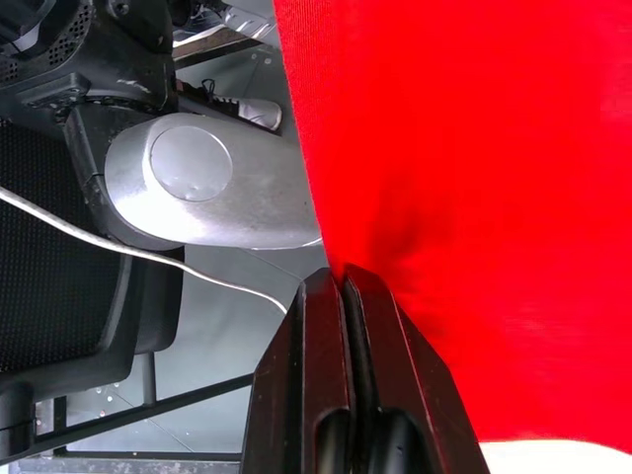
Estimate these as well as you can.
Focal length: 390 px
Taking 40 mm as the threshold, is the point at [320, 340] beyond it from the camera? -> Yes.
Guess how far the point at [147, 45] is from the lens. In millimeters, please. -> It's roughly 264 mm from the lens.
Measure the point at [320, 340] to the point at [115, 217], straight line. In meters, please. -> That's roughly 0.229 m.
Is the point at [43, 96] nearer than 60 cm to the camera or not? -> Yes.
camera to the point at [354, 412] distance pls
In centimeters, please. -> 6.0 cm, roughly.
